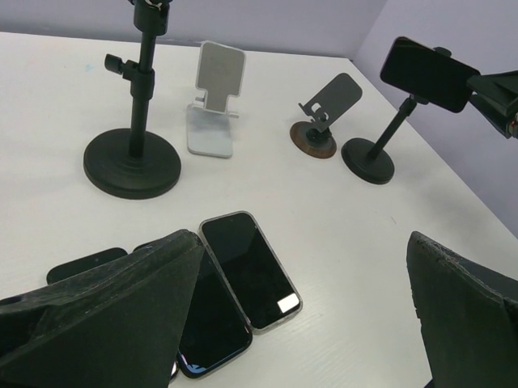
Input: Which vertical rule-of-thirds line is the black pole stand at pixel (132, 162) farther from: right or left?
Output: right
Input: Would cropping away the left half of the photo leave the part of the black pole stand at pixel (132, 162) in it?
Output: no
